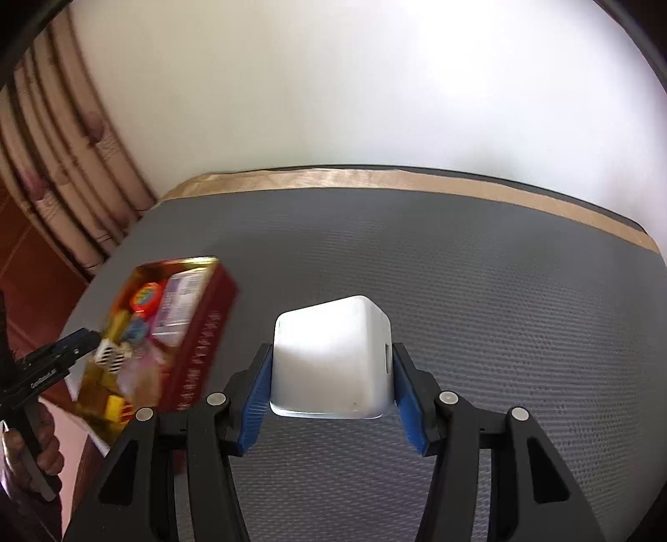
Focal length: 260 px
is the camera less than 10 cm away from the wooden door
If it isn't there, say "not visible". not visible
Point to the grey textured mat, then give the depth in cm. If it isn't there, say "not visible". (480, 292), 21.1 cm
Do you see a tan strip anywhere? yes
Give the depth of the white cube relative to the camera. If it isn't there, say "not visible". 9.6 cm, roughly.
Tell me the distance from the viewpoint to the red tin. If it isn't there, say "not visible". About 21.5 cm from the camera.
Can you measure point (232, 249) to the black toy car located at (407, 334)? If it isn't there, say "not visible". not visible
